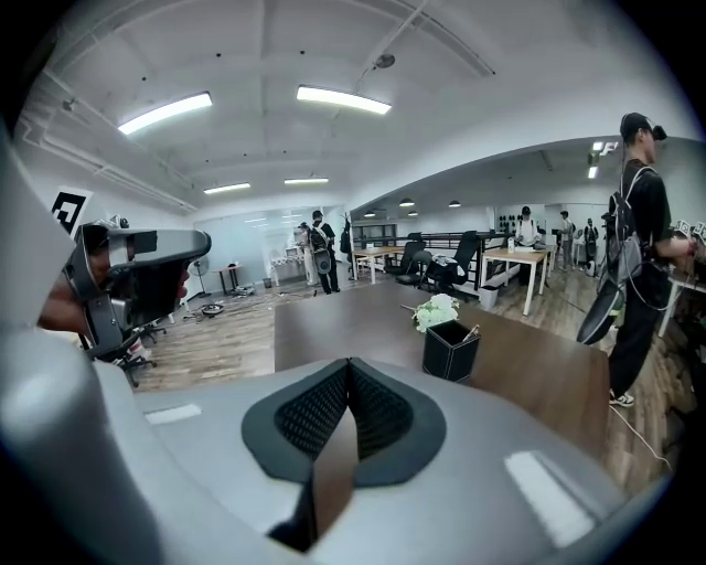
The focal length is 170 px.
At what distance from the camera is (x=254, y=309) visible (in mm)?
2820

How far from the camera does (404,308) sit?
71.6cm

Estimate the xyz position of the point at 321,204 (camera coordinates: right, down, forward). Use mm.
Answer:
(-921, -2363, 5158)

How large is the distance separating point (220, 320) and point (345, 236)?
10.410ft

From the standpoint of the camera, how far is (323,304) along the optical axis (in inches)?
34.07

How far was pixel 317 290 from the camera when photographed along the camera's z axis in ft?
12.288

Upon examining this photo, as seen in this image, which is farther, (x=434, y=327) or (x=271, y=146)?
(x=271, y=146)

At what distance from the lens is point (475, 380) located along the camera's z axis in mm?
284

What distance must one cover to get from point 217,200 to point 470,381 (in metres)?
6.137

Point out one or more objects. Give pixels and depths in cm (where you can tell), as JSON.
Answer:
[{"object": "pen holder", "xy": [450, 349], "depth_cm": 26.7}, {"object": "backpack", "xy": [629, 256]}]

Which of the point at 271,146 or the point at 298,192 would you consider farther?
the point at 298,192

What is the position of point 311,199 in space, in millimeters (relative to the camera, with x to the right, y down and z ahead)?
(-1223, -2499, 5003)

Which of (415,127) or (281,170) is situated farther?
(281,170)

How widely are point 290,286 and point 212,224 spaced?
10.352 ft

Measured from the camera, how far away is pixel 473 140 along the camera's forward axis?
5.348 ft

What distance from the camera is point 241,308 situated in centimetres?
292.0

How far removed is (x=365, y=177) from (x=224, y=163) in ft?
12.583

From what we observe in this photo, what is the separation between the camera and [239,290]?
12.830ft
